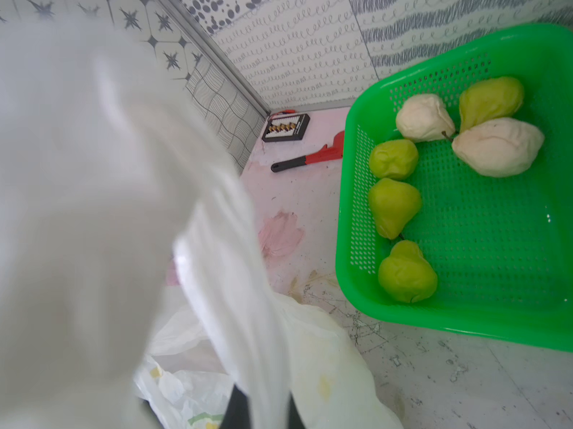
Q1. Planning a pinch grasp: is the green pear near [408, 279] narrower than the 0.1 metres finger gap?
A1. yes

